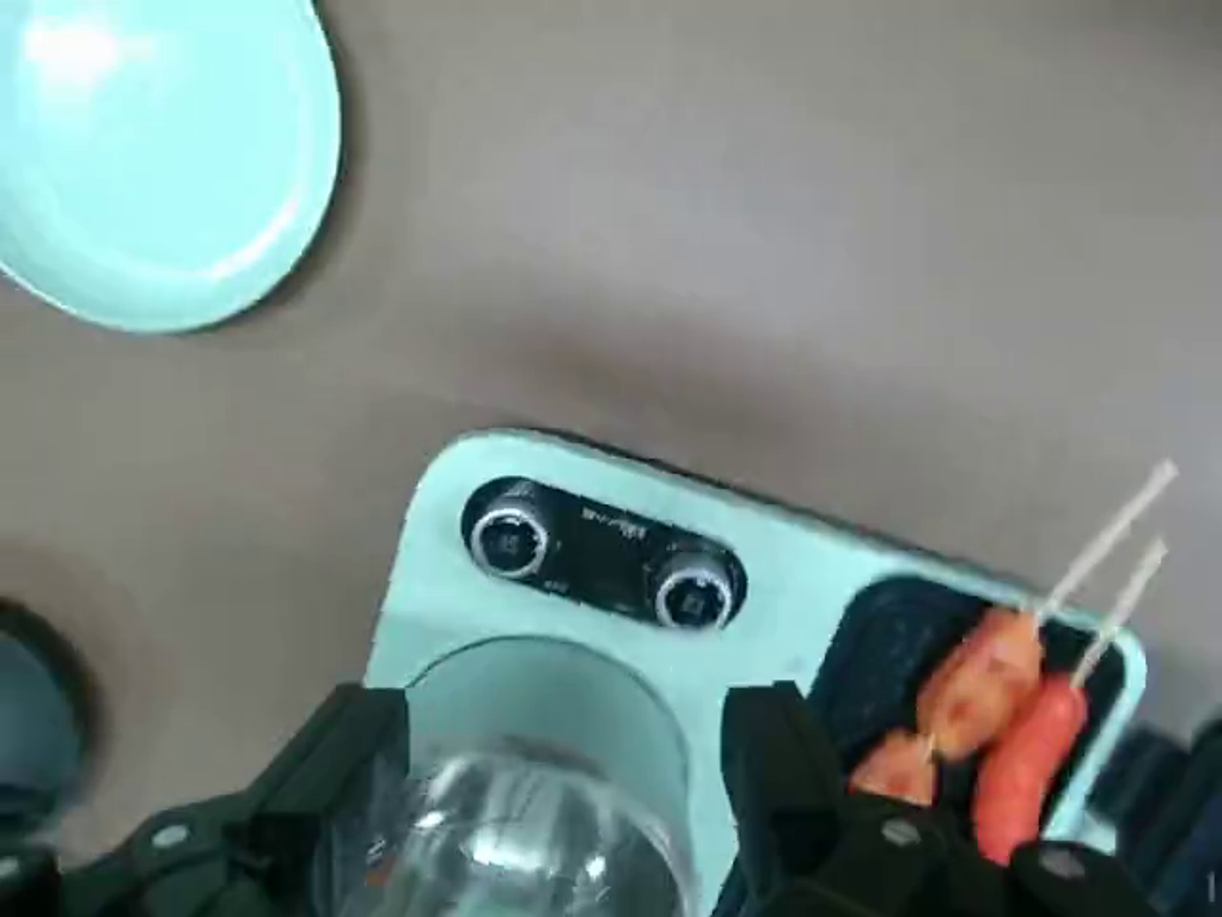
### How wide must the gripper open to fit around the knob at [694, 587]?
34 mm

